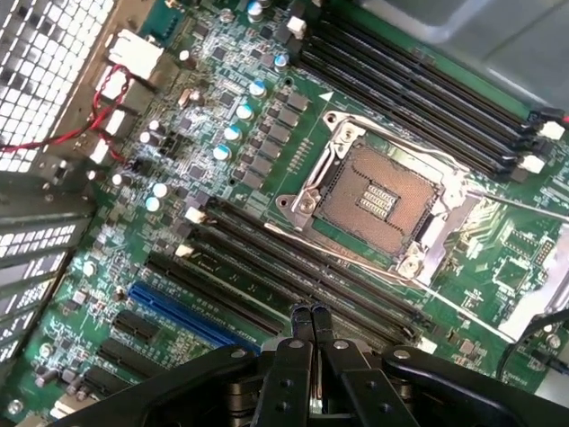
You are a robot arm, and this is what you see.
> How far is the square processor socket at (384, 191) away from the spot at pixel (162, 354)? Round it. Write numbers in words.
seventeen centimetres
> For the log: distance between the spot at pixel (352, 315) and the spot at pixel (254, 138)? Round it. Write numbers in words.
twelve centimetres
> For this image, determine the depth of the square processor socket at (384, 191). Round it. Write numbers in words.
twenty centimetres
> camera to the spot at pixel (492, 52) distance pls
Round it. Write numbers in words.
eighteen centimetres
